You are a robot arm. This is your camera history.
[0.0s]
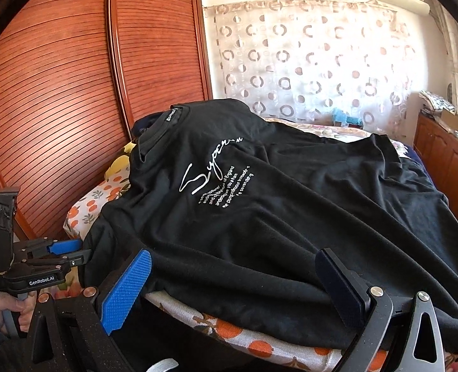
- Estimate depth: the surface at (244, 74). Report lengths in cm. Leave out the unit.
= 195.3
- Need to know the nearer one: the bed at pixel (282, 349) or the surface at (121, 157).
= bed at pixel (282, 349)
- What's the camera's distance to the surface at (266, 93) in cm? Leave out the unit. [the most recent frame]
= 198.2
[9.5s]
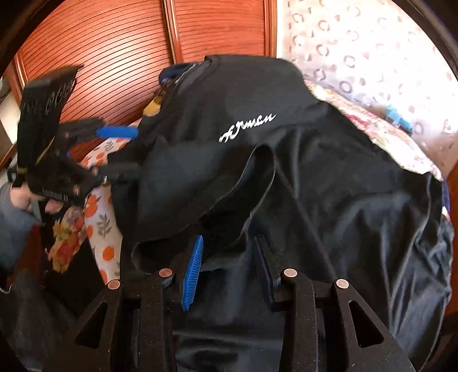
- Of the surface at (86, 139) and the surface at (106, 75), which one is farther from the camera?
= surface at (106, 75)
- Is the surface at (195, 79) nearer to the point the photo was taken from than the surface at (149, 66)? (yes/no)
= Yes.
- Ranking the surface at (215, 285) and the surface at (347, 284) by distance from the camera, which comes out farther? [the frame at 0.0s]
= surface at (215, 285)
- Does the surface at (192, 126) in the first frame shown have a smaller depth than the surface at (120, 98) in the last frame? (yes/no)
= Yes.
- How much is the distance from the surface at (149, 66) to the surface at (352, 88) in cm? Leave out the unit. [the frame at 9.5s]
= 182.3
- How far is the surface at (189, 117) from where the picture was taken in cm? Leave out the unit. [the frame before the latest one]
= 37.9
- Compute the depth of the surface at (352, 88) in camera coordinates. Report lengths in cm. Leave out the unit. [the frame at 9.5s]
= 122.9
